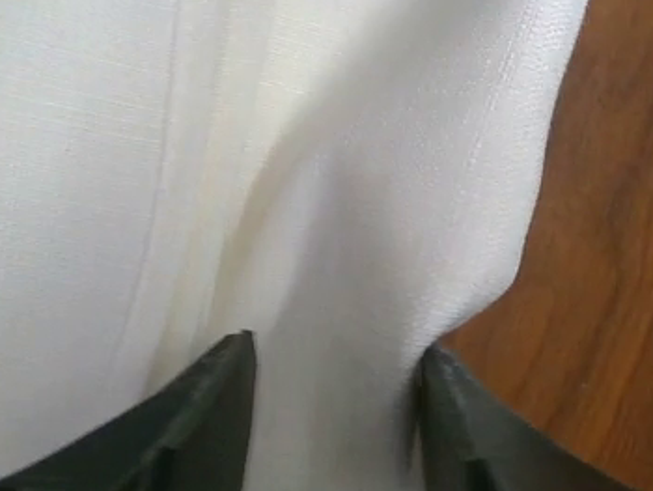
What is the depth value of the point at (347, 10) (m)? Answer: about 0.173 meters
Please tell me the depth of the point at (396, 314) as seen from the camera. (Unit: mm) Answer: about 147 millimeters
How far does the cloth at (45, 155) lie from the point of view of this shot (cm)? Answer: about 15.8 centimeters
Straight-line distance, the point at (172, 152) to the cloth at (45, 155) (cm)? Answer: about 2.6 centimeters
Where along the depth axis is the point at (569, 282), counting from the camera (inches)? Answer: about 8.1 inches
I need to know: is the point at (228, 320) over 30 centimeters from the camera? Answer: no
